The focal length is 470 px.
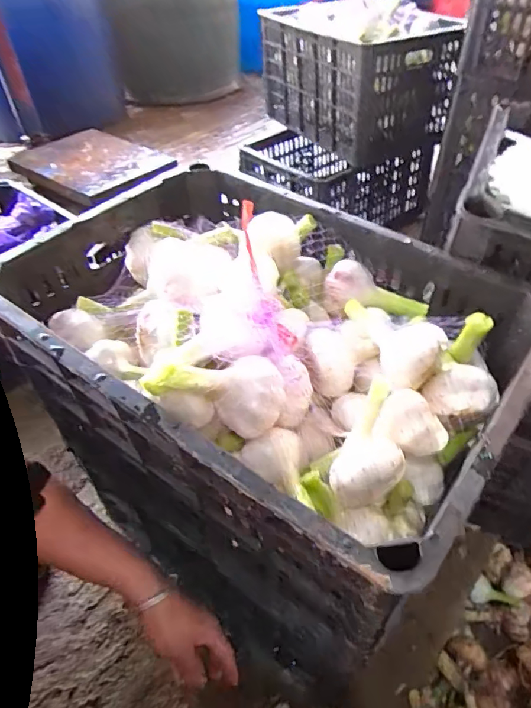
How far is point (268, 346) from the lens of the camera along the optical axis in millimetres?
366

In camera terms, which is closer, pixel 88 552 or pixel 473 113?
pixel 88 552

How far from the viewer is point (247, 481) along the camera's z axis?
0.933ft

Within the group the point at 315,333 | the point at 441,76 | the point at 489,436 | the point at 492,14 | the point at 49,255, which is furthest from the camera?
the point at 441,76

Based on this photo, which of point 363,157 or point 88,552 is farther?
point 363,157

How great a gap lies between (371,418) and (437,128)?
3.272 ft

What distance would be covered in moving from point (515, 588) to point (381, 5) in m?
1.17

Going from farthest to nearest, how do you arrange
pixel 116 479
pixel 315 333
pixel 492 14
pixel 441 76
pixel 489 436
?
pixel 441 76, pixel 492 14, pixel 116 479, pixel 315 333, pixel 489 436

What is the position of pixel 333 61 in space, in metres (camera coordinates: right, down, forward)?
(0.142, -0.592, 1.001)

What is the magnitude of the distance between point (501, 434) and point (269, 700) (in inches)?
18.63

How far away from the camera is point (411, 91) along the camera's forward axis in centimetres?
99.0

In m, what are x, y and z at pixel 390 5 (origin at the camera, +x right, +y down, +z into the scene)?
(0.272, -0.741, 1.046)

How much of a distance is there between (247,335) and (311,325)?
0.07 m

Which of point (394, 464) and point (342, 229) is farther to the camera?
point (342, 229)

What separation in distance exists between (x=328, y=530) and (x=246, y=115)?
1874 millimetres

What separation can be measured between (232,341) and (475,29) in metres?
0.76

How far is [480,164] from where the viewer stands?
474mm

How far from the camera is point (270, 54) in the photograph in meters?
1.19

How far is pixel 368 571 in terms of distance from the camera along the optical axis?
24.2cm

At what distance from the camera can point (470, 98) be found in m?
0.83

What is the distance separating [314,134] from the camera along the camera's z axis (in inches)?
46.39

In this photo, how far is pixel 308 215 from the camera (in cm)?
49.5

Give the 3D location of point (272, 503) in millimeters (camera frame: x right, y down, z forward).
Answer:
(5, 88, 272)
